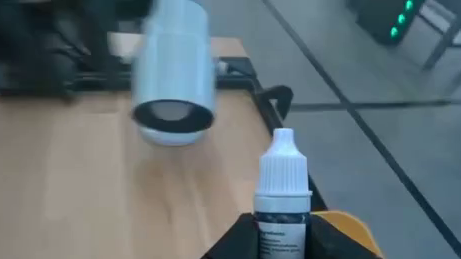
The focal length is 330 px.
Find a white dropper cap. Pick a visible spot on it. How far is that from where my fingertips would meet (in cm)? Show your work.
Where the fingertips would meet: at (274, 233), depth ≈ 10.9 cm
White dropper cap: at (284, 162), depth ≈ 9.7 cm
Ahead = object depth - fingertip depth = 9.7 - 10.9 = -1.2 cm
Right of the fingertips ≈ 0.2 cm
Down from the fingertips ≈ -2.3 cm
Distance = √(ahead² + right² + down²) = √((-1.2)² + 0.2² + (-2.3)²) = 2.6 cm
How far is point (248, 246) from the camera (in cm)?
8.1
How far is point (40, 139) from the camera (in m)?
0.445
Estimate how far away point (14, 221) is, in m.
0.365
